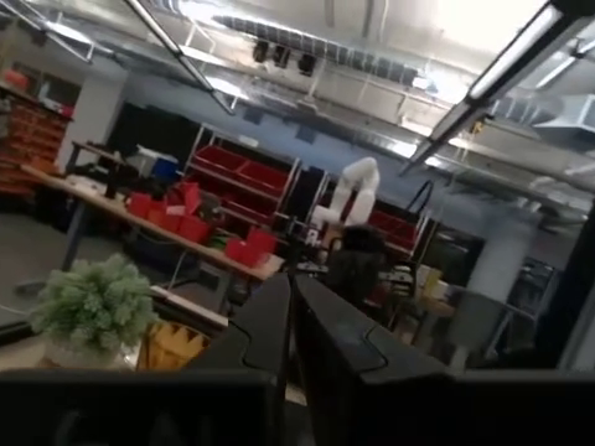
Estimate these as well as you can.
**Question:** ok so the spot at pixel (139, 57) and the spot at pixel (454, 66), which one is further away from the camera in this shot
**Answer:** spot at pixel (139, 57)

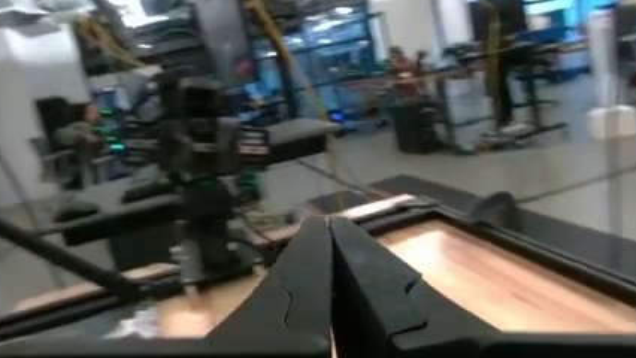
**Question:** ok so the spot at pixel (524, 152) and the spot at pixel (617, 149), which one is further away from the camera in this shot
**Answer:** spot at pixel (524, 152)

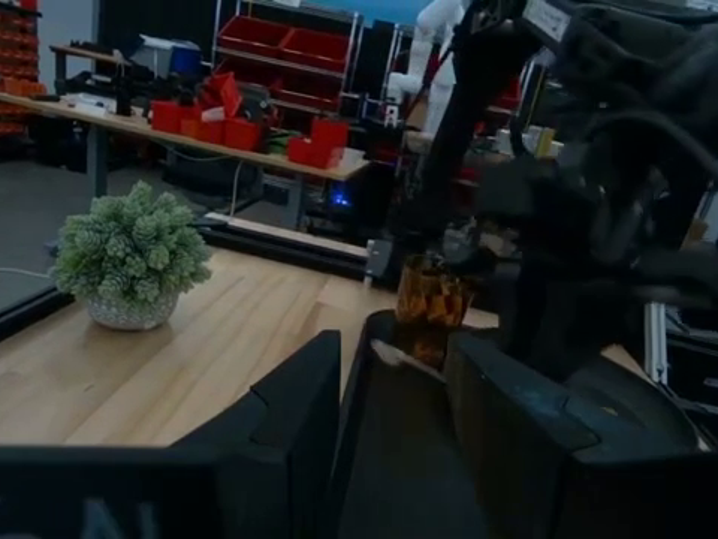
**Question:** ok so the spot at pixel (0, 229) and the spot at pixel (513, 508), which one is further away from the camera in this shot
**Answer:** spot at pixel (0, 229)

